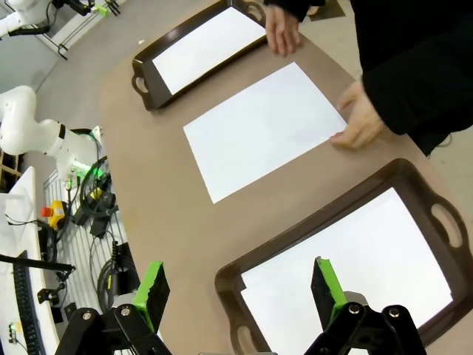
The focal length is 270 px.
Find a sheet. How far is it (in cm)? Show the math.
Pixel: (281, 116)
Endpoints: (198, 164), (322, 94)
Apparent size = √((322 − 198)² + (164 − 94)²) = 142 px
Actual size ≈ 29.5 cm
Distance = focal length × actual size ÷ apparent size = 270 × 29.5 ÷ 142 = 56.1 cm
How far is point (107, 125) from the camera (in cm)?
71.2
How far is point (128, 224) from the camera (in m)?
0.57
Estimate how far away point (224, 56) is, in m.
0.62
